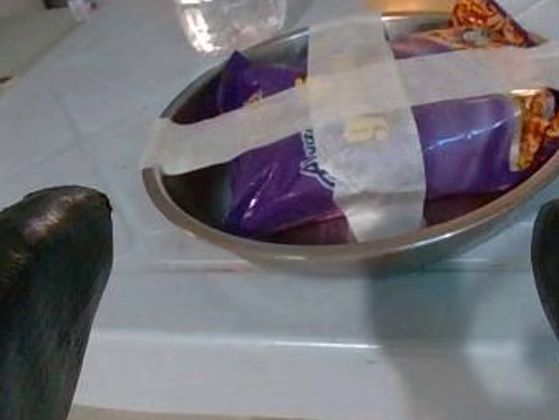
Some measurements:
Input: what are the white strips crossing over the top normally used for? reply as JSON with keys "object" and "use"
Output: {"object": "tape", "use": "sticking things together or holding them in place"}
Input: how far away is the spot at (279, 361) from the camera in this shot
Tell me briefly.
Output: The camera sees the spot at (279, 361) at a depth of 0.212m.
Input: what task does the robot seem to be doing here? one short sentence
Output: The gripper seems to be reaching to pick up the metal bowl with a packet taped into it.
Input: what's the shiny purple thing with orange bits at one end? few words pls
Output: a packaged snack bag
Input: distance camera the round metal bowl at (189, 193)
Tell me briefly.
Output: Relative to the camera, the round metal bowl at (189, 193) sits at a depth of 0.243m.
